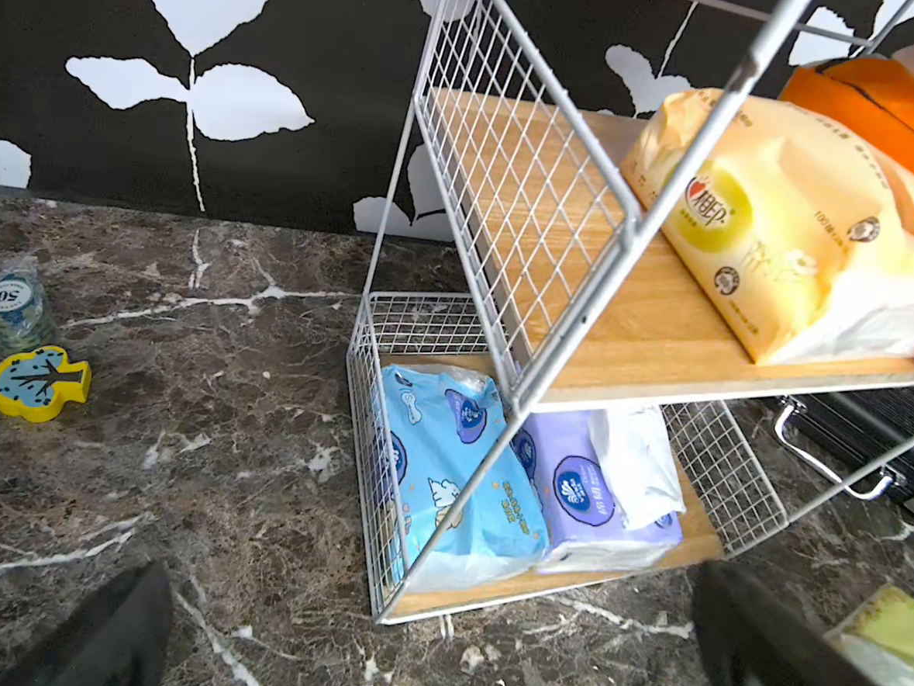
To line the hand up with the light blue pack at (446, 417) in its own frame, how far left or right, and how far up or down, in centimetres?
0.4 cm right, 15.1 cm down
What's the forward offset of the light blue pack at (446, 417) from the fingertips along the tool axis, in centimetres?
23.1 cm
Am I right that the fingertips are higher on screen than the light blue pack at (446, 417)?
no
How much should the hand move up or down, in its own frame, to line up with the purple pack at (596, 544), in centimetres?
20.0 cm down
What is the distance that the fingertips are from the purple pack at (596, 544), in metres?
0.282 m
